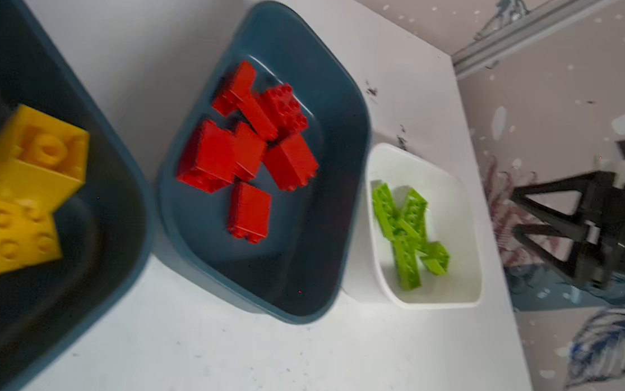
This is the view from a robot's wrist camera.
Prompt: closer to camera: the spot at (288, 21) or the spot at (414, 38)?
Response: spot at (288, 21)

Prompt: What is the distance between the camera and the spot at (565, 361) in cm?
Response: 71.7

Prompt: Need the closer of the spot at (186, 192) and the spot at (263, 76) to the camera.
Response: spot at (186, 192)

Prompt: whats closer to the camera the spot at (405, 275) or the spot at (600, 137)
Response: spot at (405, 275)

